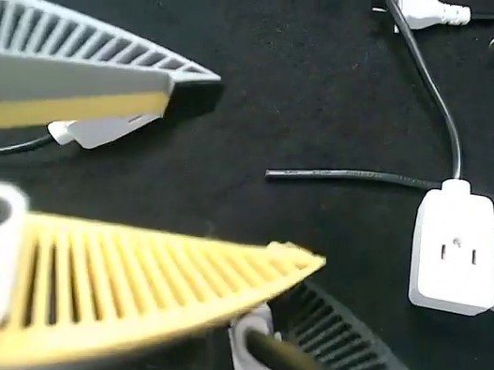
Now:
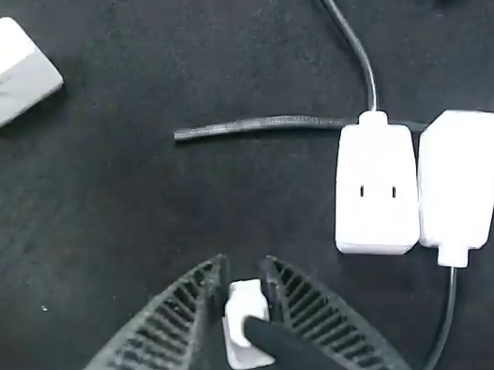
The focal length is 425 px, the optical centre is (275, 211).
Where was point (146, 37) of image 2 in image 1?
[251, 79]
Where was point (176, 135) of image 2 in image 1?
[268, 172]
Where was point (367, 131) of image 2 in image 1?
[451, 197]
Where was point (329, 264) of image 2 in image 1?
[399, 313]
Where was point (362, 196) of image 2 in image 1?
[443, 254]
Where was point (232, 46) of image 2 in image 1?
[329, 98]
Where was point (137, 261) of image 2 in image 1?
hidden
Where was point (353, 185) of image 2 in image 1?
[435, 243]
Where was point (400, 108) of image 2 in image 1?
[481, 176]
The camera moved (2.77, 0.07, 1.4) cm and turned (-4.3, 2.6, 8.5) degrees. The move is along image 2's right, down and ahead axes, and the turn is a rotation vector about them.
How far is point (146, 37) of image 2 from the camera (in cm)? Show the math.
Match in image 1: (251, 79)
Lens distortion: small
Without the rotation = (251, 79) rotated by (4.3, -2.6, -8.5) degrees = (208, 49)
Disparity in x = 208 - 146 = 62 px
Pixels from centre = 208 - 275 = -67 px
Depth = (focal length × move right - pixels from centre × move ahead) / disparity = (425 × 2.77 - (-67) × 1.4) / 62 = (1177.25 - (-93.8)) / 62 = 1271.05 / 62 = 20.5 cm
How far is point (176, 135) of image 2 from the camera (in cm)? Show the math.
Match in image 1: (268, 172)
Lens distortion: small
Without the rotation = (268, 172) rotated by (4.3, -2.6, -8.5) degrees = (240, 142)
Disparity in x = 240 - 176 = 64 px
Pixels from centre = 240 - 275 = -35 px
Depth = (focal length × move right - pixels from centre × move ahead) / disparity = (425 × 2.77 - (-35) × 1.4) / 64 = (1177.25 - (-49)) / 64 = 1226.25 / 64 = 19.2 cm
